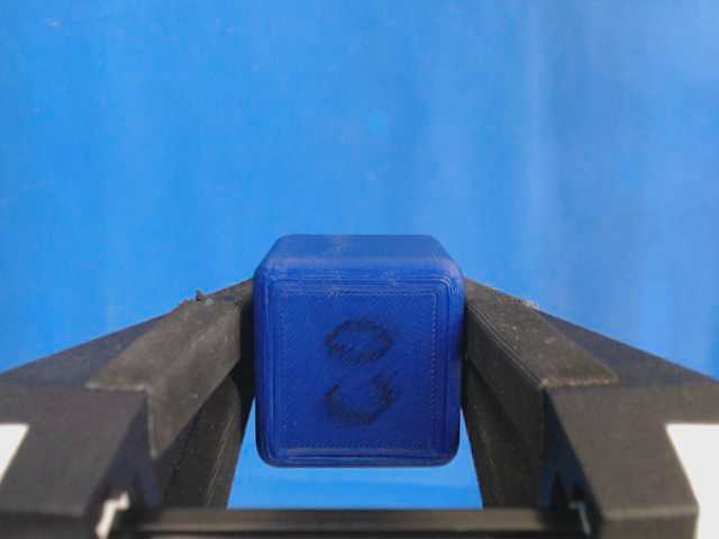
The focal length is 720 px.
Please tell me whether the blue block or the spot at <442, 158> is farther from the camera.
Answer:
The spot at <442, 158>, I'd say.
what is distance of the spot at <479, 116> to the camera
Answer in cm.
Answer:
Close to 37.4 cm.
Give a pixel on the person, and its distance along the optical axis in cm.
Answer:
I can't find the person in this picture.
